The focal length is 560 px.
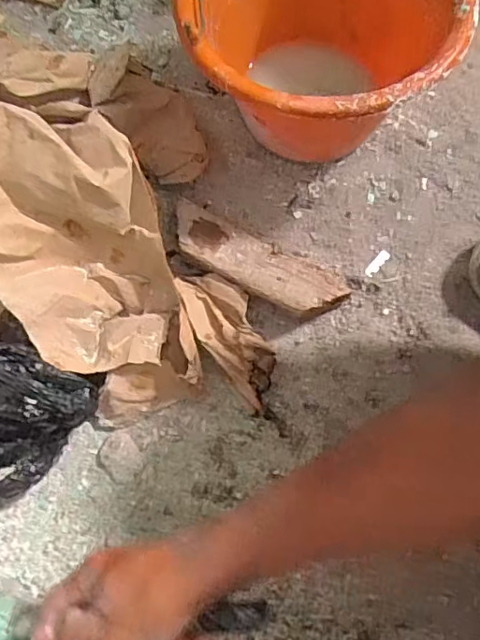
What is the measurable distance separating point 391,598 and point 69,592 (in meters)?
0.271

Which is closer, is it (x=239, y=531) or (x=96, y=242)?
(x=239, y=531)

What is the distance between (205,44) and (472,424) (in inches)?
13.66

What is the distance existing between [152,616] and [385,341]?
31.4 centimetres

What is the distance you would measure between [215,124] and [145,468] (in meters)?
0.365

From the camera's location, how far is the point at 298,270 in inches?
20.87

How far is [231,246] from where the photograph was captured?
530 mm

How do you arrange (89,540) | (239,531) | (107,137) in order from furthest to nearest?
(89,540) > (107,137) > (239,531)

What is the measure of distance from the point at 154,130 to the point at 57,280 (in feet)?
0.598

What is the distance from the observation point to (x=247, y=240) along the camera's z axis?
0.537 meters

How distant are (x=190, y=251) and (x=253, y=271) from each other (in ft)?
0.212

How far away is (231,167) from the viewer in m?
0.597

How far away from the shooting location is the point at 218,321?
0.532 metres

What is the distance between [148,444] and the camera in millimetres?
535

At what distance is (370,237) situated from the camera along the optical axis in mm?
572

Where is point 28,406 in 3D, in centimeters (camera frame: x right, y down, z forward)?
(-17.3, 6.9, 47.0)

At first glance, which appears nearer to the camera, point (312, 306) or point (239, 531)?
point (239, 531)

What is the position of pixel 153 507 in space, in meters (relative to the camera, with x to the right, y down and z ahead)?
(-0.077, 0.166, 0.522)

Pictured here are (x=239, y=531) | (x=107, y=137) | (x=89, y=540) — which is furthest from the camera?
(x=89, y=540)

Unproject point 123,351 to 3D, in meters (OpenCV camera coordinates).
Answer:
(-0.104, 0.026, 0.505)

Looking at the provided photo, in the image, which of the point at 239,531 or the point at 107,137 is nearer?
the point at 239,531

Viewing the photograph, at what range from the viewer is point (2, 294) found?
481 millimetres

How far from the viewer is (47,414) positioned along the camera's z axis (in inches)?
18.83
